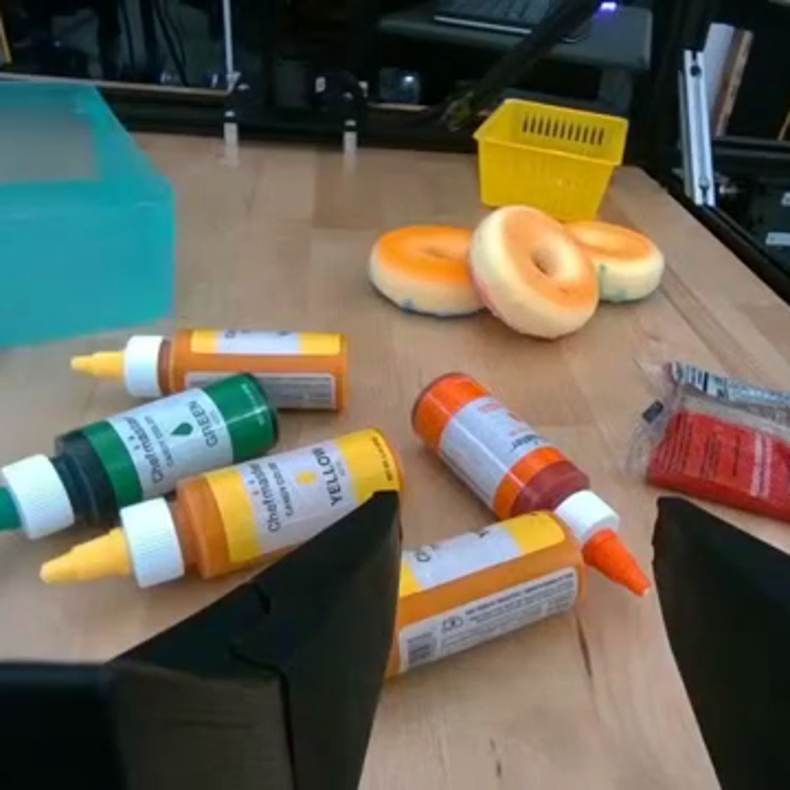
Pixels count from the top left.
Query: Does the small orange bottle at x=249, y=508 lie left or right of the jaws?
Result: left
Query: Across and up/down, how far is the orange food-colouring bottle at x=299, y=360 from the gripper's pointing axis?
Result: 0.082 m to the left, then 0.036 m down
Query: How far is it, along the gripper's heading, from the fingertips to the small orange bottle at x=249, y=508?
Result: 0.118 m
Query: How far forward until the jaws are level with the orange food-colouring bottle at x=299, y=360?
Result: 0.210 m
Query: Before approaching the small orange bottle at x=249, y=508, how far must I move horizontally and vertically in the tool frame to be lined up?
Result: 0.082 m to the left, then 0.061 m down
